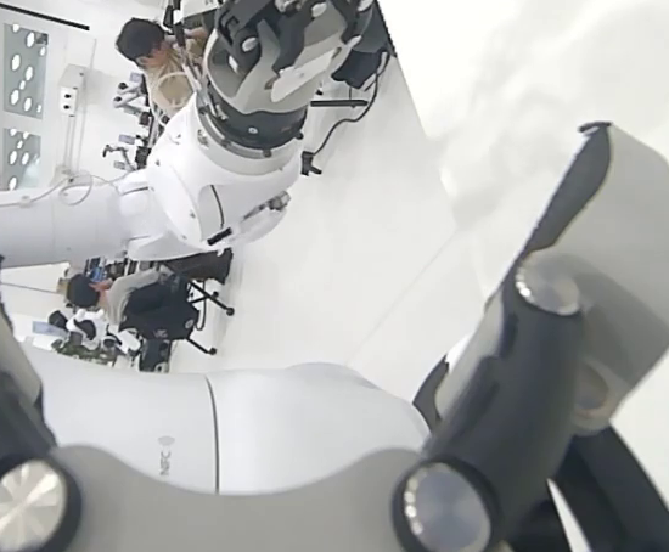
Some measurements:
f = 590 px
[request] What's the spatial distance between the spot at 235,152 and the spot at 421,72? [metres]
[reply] It's about 0.202 metres.
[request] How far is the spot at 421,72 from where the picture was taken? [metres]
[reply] I'd say 0.448 metres.
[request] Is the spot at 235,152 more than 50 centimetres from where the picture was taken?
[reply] No
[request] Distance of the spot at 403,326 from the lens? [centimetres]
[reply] Roughly 203.1 centimetres from the viewpoint.
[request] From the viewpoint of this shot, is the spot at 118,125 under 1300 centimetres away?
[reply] Yes
